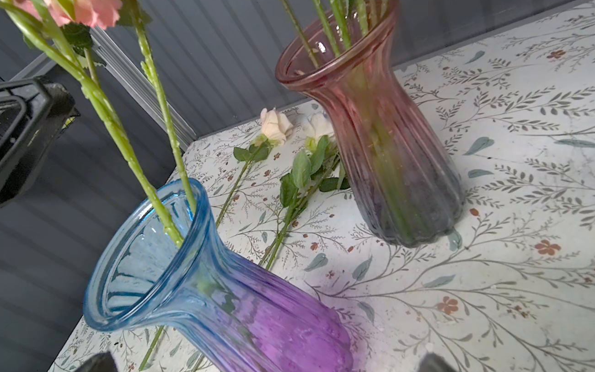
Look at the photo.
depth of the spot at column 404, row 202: 295mm
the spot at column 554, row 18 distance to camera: 441mm
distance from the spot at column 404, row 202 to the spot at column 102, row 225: 729mm
